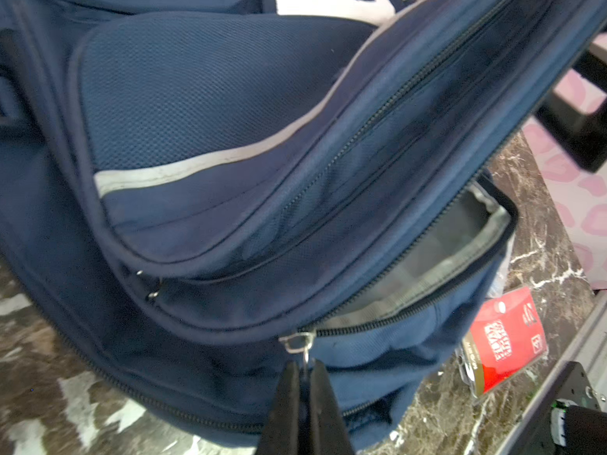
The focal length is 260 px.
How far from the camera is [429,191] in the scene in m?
0.09

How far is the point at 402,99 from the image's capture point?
99mm

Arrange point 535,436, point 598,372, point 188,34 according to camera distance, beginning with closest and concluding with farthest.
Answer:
point 188,34 < point 535,436 < point 598,372

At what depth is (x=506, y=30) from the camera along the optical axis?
0.10 metres

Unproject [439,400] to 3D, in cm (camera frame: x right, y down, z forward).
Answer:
(13.2, 15.6, 25.3)

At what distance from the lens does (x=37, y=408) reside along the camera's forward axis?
0.14 metres

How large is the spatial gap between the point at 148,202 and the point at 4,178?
73mm

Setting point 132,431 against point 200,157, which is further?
point 132,431

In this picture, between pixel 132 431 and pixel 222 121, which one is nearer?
pixel 222 121

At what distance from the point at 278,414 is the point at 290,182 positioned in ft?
0.21

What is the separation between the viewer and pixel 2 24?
0.363ft

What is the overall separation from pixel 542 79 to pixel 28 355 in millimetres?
259

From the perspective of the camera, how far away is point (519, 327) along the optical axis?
323 millimetres

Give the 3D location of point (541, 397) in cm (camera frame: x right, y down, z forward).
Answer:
(29.1, 19.4, 32.1)

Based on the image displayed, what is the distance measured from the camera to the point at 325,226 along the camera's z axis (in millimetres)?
99

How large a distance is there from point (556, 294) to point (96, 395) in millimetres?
561

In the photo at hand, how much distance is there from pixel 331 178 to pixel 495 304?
0.33 metres

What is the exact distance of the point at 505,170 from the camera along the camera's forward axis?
41.8cm

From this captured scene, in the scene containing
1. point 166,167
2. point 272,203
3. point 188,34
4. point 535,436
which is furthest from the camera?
point 535,436

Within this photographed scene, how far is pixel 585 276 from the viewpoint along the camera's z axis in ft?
1.50

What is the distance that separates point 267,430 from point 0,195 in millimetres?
147

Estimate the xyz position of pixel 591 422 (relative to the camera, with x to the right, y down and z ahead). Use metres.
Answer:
(0.306, 0.193, 0.279)

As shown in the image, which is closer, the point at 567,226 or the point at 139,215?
the point at 139,215
